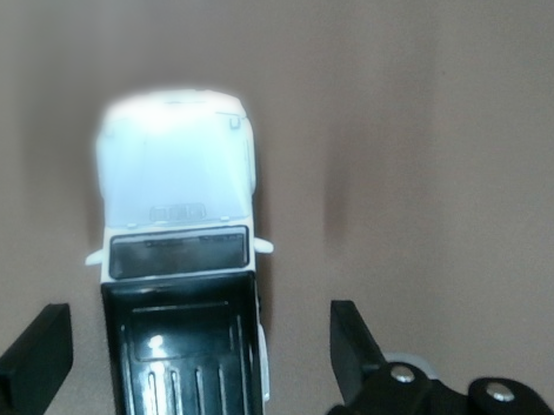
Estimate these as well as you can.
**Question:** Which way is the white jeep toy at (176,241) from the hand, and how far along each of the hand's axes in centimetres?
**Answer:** Left 1 cm / up 4 cm / back 3 cm.

